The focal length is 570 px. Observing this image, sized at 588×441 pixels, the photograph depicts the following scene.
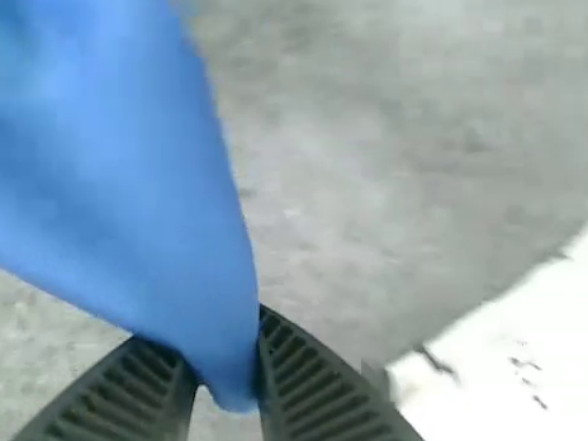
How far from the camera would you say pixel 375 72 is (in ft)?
0.83

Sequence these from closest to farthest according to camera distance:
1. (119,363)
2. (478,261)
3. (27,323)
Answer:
1. (119,363)
2. (27,323)
3. (478,261)

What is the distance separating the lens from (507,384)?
275 mm

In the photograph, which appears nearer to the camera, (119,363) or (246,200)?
(119,363)

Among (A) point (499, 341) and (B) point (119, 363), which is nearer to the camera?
(B) point (119, 363)

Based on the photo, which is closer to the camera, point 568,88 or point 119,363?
point 119,363

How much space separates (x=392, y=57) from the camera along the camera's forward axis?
252 millimetres

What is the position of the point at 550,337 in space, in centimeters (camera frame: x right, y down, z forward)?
(12.0, 5.5, 27.3)

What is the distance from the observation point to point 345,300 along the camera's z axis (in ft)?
0.91

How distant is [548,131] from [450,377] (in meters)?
0.12

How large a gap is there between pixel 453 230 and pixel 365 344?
7.0 centimetres

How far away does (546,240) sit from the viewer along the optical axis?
28.7 cm

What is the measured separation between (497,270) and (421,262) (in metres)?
0.04

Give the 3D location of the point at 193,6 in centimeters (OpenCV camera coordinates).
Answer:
(-4.1, -8.8, 23.4)

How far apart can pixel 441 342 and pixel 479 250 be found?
1.92 inches

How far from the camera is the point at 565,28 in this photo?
0.858 ft

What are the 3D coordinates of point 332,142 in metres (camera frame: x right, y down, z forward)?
(0.017, -0.035, 0.257)

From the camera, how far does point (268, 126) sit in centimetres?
25.1

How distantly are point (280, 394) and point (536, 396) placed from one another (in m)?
0.22

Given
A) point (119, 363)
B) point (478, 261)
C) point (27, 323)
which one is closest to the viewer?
point (119, 363)

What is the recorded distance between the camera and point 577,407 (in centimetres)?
28.5

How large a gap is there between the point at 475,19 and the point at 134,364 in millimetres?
217

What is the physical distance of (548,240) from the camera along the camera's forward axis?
0.29 m
